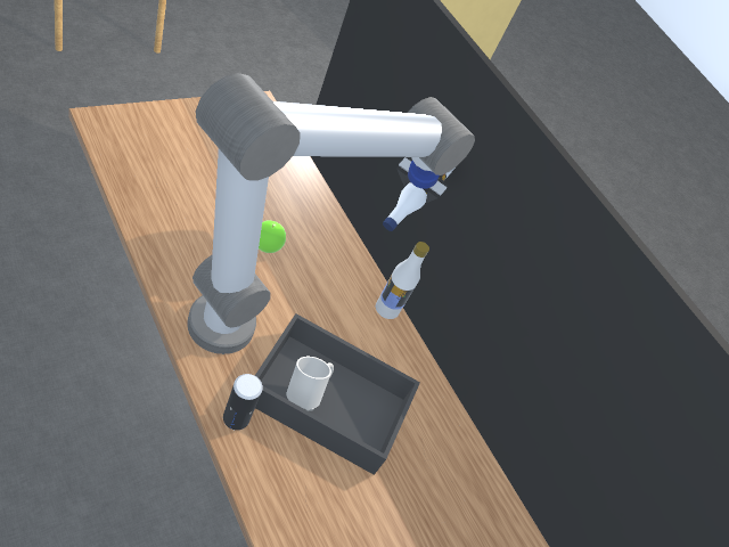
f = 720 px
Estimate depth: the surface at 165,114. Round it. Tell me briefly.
1.9 meters from the camera.

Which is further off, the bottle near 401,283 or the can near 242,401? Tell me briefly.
The bottle, I'd say.

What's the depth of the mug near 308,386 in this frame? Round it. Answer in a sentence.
The mug near 308,386 sits about 1.4 meters away.

